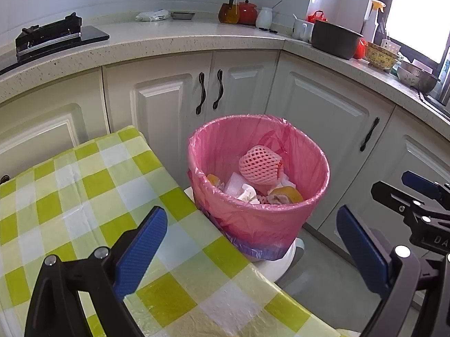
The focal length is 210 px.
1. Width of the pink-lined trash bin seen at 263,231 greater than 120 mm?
Yes
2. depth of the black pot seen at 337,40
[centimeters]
Estimated at 58 cm.
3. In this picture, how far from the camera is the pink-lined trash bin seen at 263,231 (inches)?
Looks like 11 in.
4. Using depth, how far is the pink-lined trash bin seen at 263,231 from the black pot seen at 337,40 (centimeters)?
Estimated: 61 cm.
